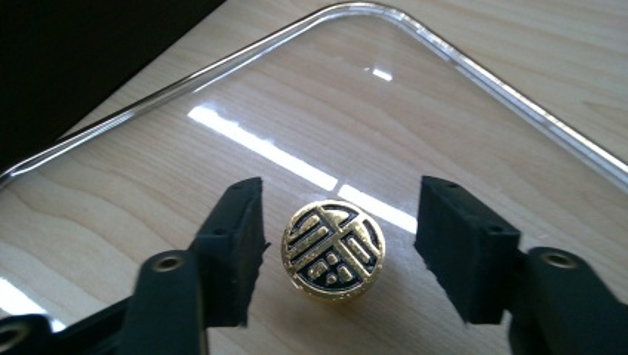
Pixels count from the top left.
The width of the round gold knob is 0.04 metres.
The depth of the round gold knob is 0.11 metres.
